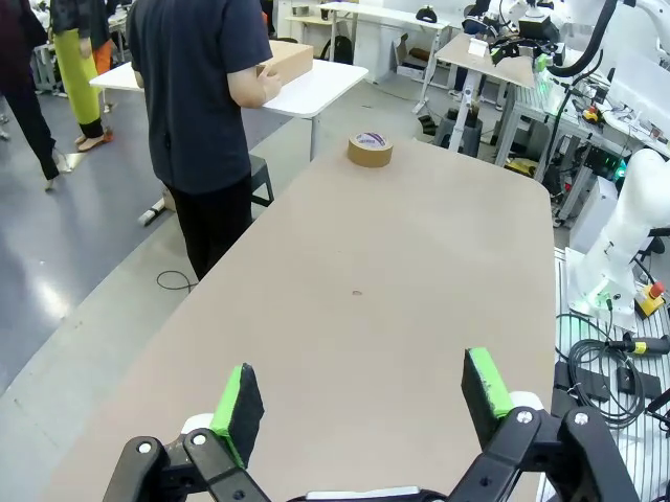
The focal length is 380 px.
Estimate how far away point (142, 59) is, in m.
0.791
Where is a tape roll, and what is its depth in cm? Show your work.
Position in the image: (369, 150)
Endpoints: (347, 150), (392, 150)
Span in the image = 392 − 347 = 45 px
Real span ≈ 10.9 cm
Distance = focal length × real span / span in the image = 380 × 10.9 / 45 = 92.0 cm
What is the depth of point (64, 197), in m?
2.110
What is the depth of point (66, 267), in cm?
170.1
